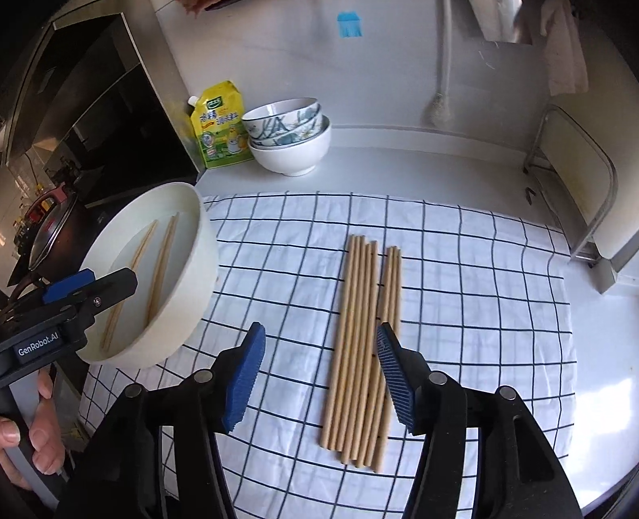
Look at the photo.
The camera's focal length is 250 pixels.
- camera-to-pixel (165, 110) distance (m): 0.337
- viewer distance to pixel (491, 230) (m): 0.249
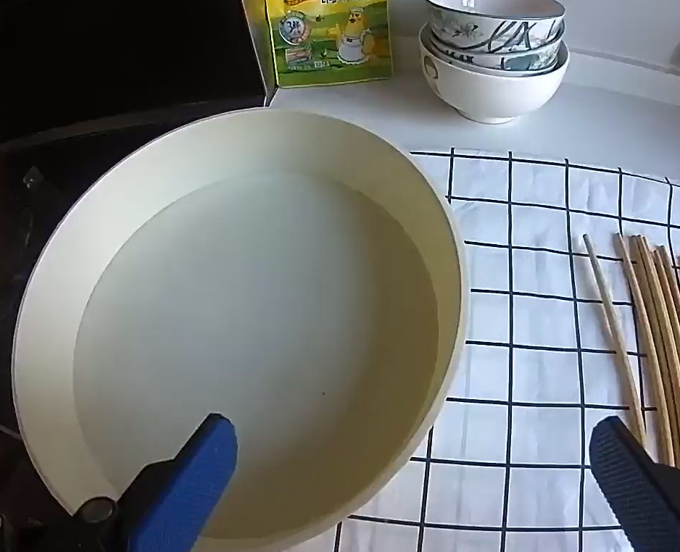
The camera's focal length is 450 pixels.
- camera-to-pixel (64, 303) distance (m): 0.288
- viewer distance to pixel (493, 170) (m): 0.332
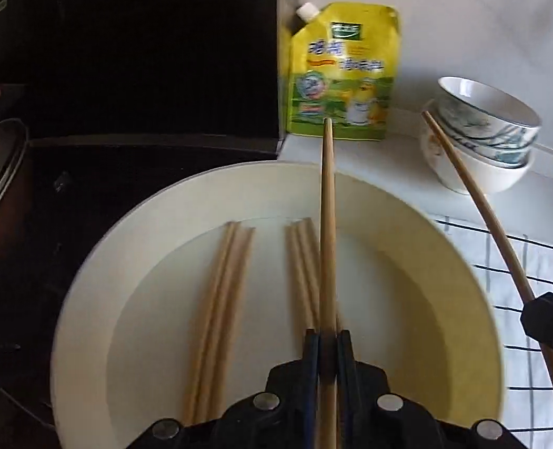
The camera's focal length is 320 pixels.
- camera-to-pixel (237, 371) distance (m): 0.207
- viewer distance to pixel (82, 393) (m): 0.172
